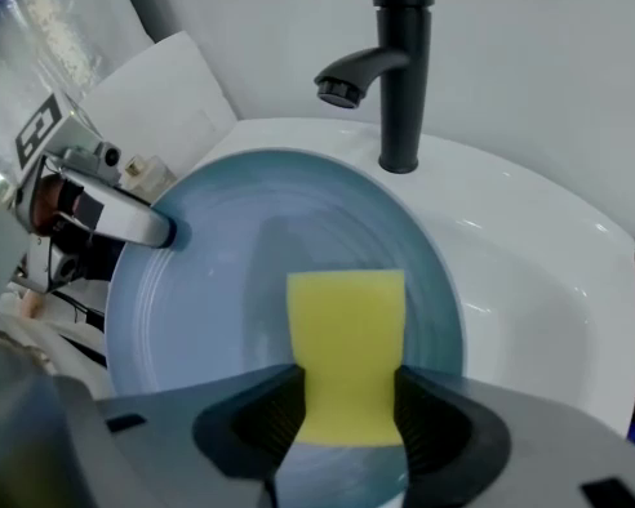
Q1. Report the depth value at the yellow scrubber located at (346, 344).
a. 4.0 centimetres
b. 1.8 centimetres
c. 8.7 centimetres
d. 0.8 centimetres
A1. c. 8.7 centimetres

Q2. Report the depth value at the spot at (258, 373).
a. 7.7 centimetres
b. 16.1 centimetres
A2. a. 7.7 centimetres

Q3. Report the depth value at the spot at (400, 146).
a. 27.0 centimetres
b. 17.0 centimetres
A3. b. 17.0 centimetres

